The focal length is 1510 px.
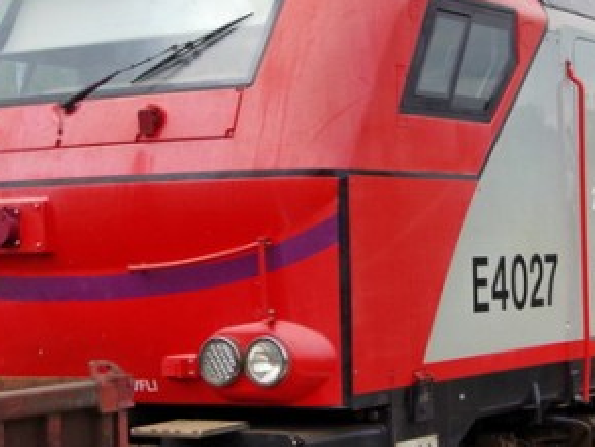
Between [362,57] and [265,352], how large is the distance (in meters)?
1.28

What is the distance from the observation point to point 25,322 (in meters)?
6.65

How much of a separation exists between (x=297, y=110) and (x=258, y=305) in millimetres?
797

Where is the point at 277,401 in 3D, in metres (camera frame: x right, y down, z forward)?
(-0.08, 0.70, 5.97)

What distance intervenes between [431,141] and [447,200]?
0.29 m

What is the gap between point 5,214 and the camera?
657 cm

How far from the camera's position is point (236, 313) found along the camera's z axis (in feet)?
20.0

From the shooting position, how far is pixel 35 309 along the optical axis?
261 inches

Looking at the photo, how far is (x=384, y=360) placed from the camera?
20.4ft

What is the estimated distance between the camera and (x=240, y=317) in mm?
6097

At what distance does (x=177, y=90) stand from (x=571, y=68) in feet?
7.86

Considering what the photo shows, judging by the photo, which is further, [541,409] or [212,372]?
[541,409]

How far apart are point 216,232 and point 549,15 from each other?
2.46 meters

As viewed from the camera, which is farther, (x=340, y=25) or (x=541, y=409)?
(x=541, y=409)

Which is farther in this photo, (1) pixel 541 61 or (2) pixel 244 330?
(1) pixel 541 61

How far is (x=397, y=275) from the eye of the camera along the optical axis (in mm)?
6278

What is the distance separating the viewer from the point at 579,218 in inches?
309

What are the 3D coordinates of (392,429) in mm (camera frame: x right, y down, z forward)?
(398, 858, 6253)

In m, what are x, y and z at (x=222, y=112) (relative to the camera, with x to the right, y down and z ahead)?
(-0.31, -0.45, 6.22)

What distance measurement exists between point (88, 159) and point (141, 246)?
47 centimetres

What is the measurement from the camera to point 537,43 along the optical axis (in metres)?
7.43
